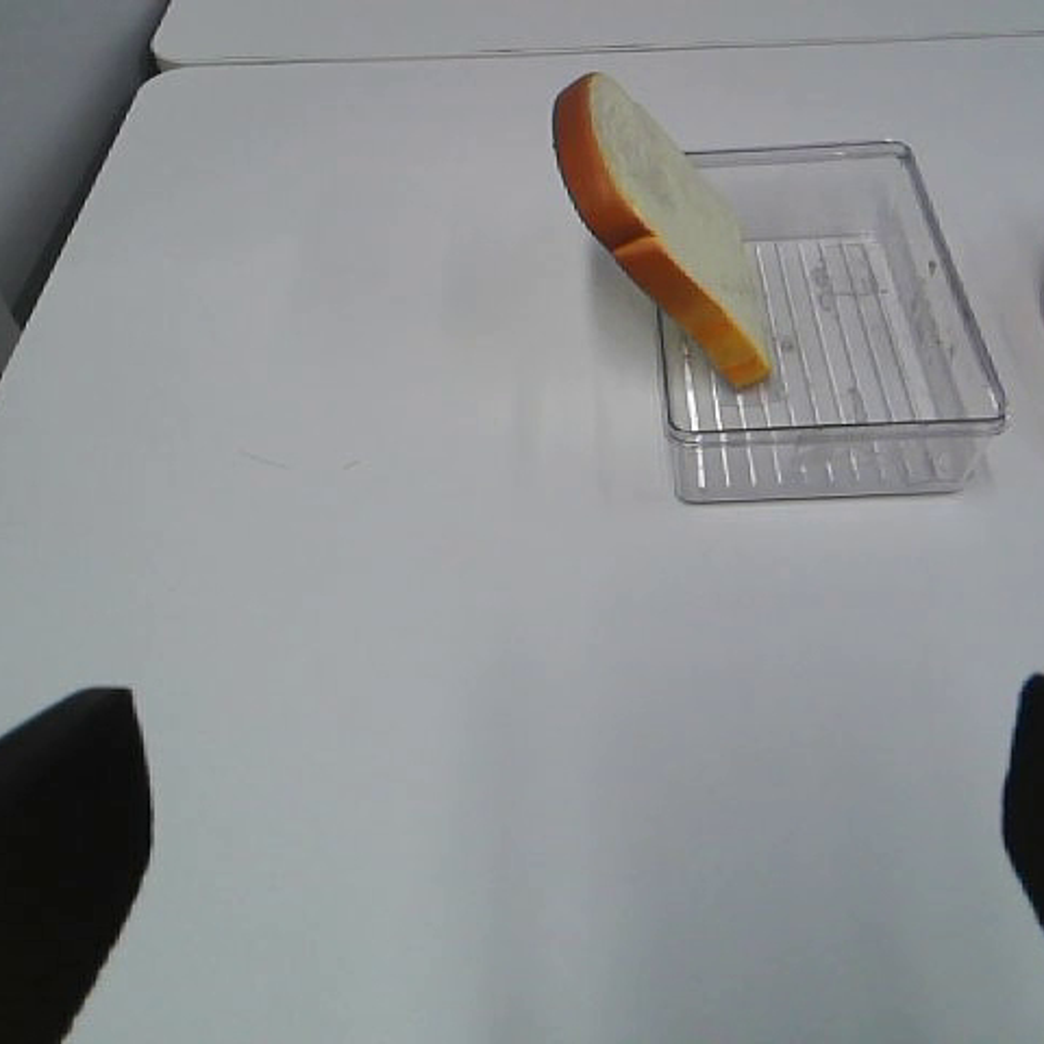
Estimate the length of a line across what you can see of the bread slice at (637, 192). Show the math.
Physical size ≈ 14.5 cm
Edge pixels: (558, 101), (769, 343)
Size in the image = √((769 - 558)² + (343 - 101)²) = 321 px
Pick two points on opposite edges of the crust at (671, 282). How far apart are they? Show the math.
Physical size ≈ 14.5 cm
Edge pixels: (558, 96), (733, 384)
Size in the image = √((733 - 558)² + (384 - 96)²) = 337 px
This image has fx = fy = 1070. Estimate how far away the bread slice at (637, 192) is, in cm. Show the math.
Depth = focal length · physical size / size in the image = 1070 · 14.5 / 321 = 48.3 cm
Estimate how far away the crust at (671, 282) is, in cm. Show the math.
Depth = focal length · physical size / size in the image = 1070 · 14.5 / 337 = 46.0 cm
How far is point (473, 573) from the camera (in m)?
0.436
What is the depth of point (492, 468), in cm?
47.2
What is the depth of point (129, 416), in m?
0.500
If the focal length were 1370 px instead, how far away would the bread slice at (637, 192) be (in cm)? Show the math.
Depth = focal length · physical size / size in the image = 1370 · 14.5 / 321 = 61.9 cm
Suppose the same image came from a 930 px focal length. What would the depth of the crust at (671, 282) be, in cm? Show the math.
Depth = focal length · physical size / size in the image = 930 · 14.5 / 337 = 40.0 cm
